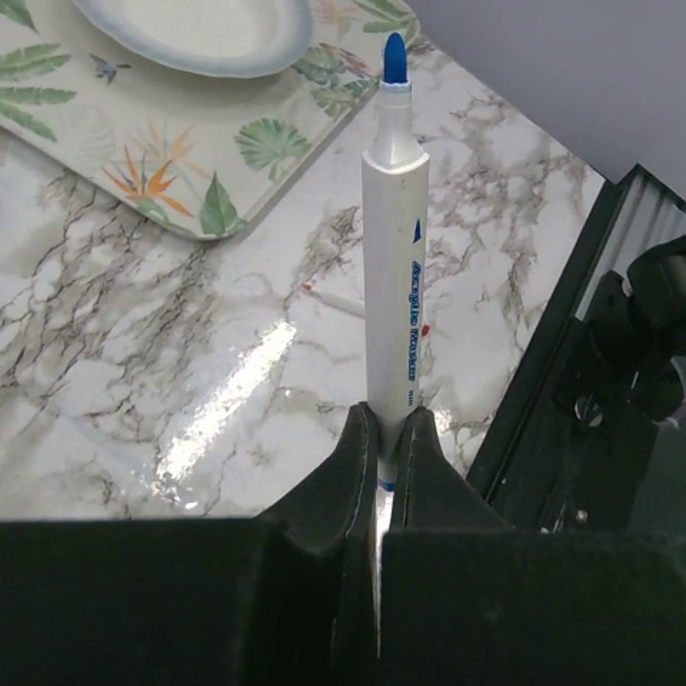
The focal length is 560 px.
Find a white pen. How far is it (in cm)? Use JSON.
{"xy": [393, 243], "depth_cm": 10.6}
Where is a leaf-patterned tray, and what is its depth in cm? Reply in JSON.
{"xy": [173, 173], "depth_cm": 45.2}
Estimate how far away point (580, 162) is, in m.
0.71
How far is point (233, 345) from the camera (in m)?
0.41
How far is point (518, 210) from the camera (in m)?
0.61
